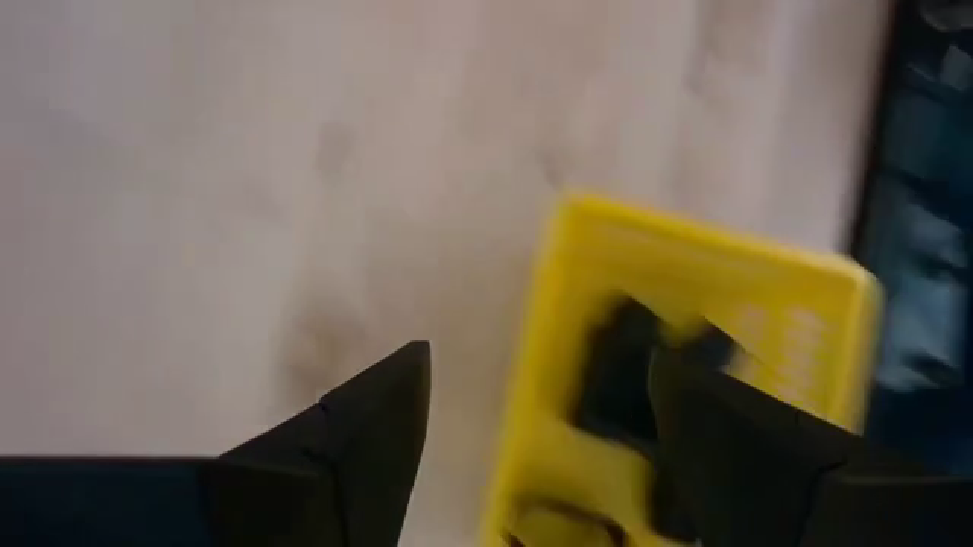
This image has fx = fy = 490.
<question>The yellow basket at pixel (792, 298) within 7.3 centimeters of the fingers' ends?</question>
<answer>Nope.</answer>
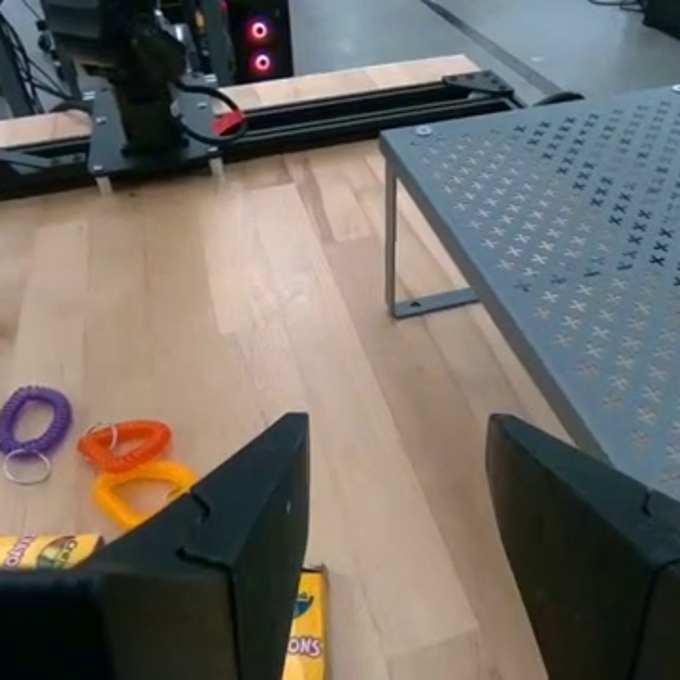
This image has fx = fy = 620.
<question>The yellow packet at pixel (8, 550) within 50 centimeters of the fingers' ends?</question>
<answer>Yep.</answer>
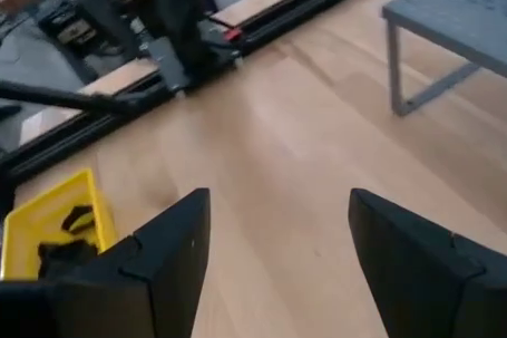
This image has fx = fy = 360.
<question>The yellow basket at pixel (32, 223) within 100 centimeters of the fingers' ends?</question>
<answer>Yep.</answer>
